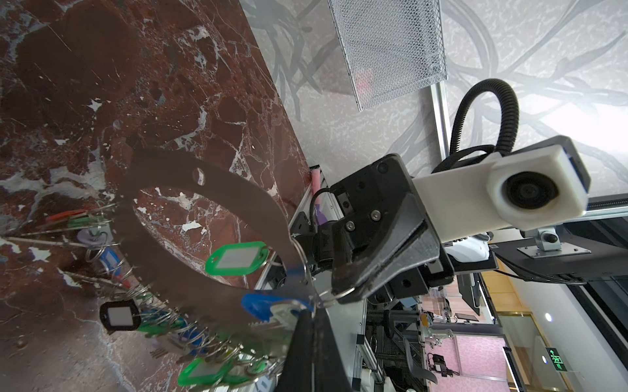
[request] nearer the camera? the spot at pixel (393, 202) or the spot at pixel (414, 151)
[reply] The spot at pixel (393, 202)
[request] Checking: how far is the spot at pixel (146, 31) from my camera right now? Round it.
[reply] 29 centimetres
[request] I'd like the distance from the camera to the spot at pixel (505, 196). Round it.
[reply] 12 centimetres
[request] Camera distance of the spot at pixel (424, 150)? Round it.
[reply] 63 centimetres
